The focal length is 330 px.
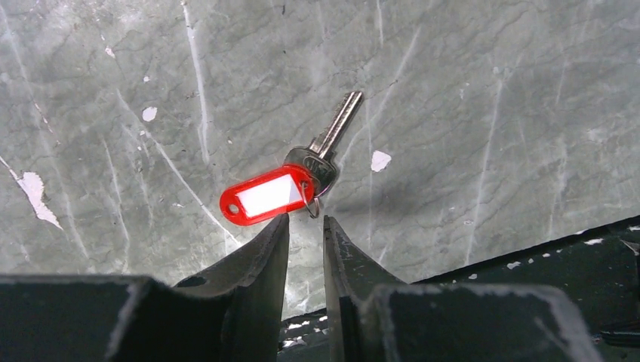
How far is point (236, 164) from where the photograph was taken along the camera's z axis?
154mm

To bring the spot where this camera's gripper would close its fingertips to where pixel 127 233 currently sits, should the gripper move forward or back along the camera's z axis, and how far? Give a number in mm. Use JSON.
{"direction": "forward", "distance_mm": 25}

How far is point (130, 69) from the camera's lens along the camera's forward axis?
5.48 inches

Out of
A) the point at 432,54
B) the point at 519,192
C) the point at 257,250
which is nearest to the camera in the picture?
the point at 257,250

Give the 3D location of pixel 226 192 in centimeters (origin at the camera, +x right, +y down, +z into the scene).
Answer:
(-4.5, 0.5, 15.9)

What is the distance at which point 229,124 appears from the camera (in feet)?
0.480

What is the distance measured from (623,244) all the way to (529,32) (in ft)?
0.381

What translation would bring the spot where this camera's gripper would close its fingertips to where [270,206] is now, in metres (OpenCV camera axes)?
(-0.017, -0.006, 0.007)

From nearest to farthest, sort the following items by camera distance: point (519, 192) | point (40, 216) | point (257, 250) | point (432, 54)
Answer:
point (257, 250), point (432, 54), point (519, 192), point (40, 216)

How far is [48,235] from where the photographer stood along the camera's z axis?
17.8cm

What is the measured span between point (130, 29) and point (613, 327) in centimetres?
28.0

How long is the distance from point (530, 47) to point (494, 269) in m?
0.107

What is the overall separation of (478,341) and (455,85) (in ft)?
0.409

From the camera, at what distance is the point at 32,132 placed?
0.154 m

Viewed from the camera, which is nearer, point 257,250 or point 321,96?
point 257,250

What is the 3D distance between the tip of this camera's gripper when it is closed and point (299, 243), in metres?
0.025

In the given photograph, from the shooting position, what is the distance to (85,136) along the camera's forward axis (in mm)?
153

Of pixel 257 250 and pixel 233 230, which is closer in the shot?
pixel 257 250

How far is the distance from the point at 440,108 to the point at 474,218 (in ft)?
0.190

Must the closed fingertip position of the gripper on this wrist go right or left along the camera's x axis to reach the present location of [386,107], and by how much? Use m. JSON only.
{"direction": "right", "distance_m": 0.035}

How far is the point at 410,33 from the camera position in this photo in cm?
12.7

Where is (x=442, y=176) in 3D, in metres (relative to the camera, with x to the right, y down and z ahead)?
(0.057, -0.003, 0.150)

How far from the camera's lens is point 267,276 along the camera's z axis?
8.9 cm

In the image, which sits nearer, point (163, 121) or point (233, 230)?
point (163, 121)

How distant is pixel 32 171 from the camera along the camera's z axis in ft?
0.532

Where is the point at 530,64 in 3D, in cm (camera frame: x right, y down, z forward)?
(8.5, -4.7, 12.9)

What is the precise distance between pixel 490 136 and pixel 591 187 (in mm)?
55
